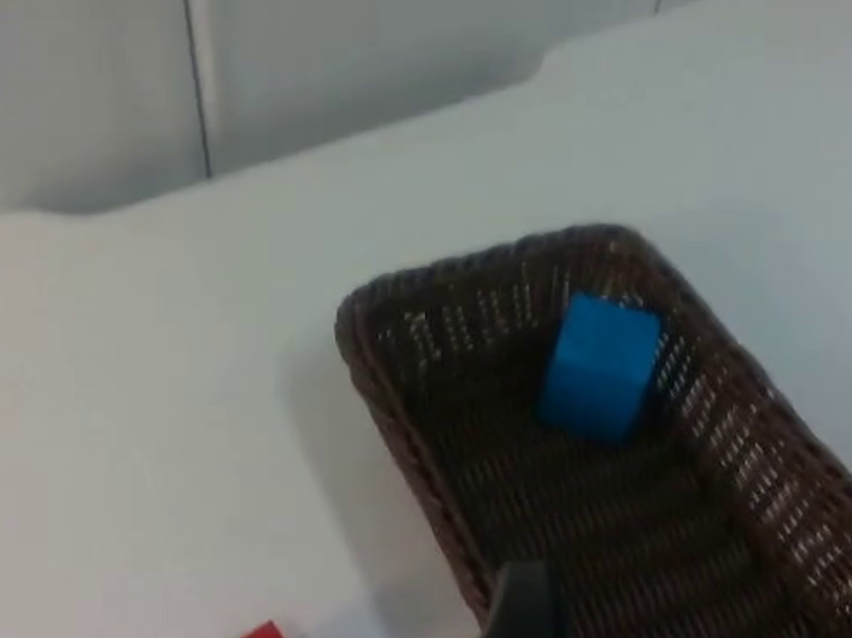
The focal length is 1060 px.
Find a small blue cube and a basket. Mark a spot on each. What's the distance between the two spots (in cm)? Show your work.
Small blue cube: at (602, 367), depth ≈ 52.7 cm
Basket: at (747, 599), depth ≈ 51.2 cm
Offset in the image plane ≈ 13.0 cm
Depth offset = 52.7 - 51.2 = 1.5 cm
Distance = √(offset in the image plane² + depth offset²) = √(13.0² + 1.5²) = 13.1 cm
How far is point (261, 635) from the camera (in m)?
0.46
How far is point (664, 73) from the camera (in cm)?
83.8
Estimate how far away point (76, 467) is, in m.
0.55
